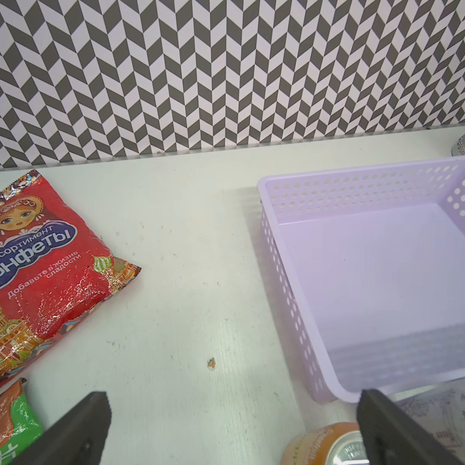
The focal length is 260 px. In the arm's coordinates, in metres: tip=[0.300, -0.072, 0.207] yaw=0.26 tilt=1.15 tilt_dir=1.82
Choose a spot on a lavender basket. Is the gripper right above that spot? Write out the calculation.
Lavender basket: pixel (406, 282)
Going straight down, the gripper lands at: (219, 445)
Offset right in the picture ≈ 0.255 m
Offset up in the picture ≈ 0.170 m
Picture right, in the arm's axes = (cos(yaw), sin(yaw)) = (cos(0.26), sin(0.26)) = (0.966, 0.257)
Picture up, in the arm's axes = (-sin(yaw), cos(yaw)) = (-0.257, 0.966)
Move = offset right × picture right + offset up × picture up = 0.255 × (0.966, 0.257) + 0.170 × (-0.257, 0.966) = (0.203, 0.230) m
New position = tip + move = (0.300, -0.072) + (0.203, 0.230) = (0.503, 0.158) m
Length of the move = √(0.203² + 0.230²) = 0.307 m
Lined up (within 0.02 m)? 0.307 ≥ 0.02, so no
